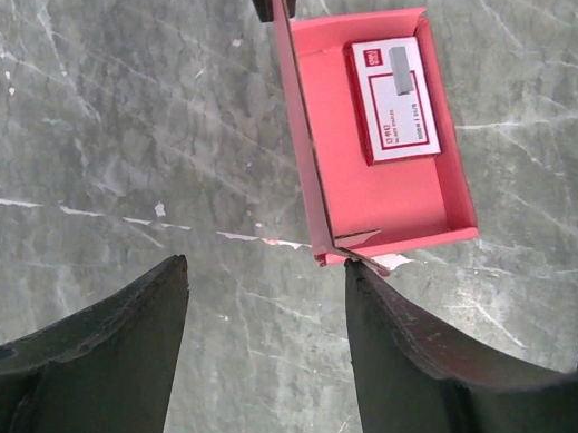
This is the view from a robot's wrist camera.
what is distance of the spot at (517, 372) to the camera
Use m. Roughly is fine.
0.07 m

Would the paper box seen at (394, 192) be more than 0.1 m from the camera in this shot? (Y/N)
Y

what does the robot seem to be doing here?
Probably packing a box or closing its lid

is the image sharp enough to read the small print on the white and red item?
No, the picture is a bit soft and the small lettering is hard to make out.

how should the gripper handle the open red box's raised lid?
Push it gently from its outer side so the thin panel doesn't bend or crease.

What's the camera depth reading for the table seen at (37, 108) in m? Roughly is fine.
0.30 m

